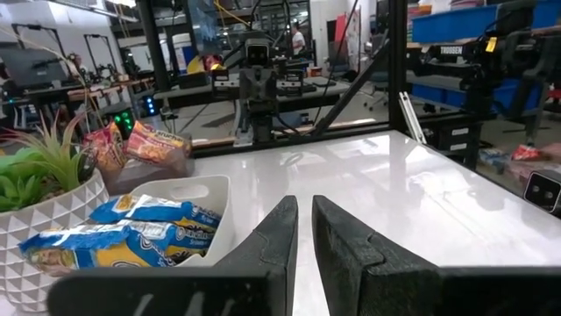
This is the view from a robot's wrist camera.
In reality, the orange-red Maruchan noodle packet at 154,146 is twelve centimetres wide.
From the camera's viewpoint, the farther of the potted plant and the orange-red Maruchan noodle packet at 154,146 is the orange-red Maruchan noodle packet.
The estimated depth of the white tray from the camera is forty-two centimetres.
